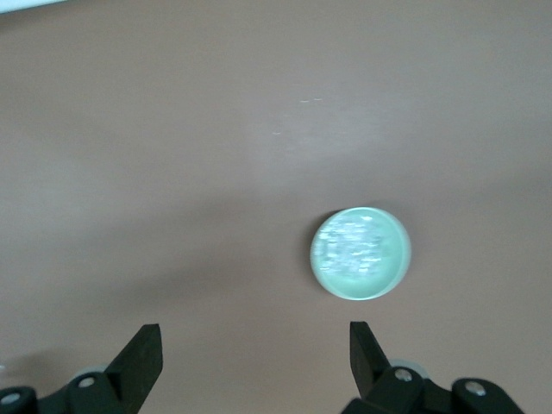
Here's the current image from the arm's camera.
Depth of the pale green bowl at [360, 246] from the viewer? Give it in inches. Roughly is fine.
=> Around 20 in.
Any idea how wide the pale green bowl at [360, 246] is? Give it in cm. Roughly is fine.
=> Around 14 cm.
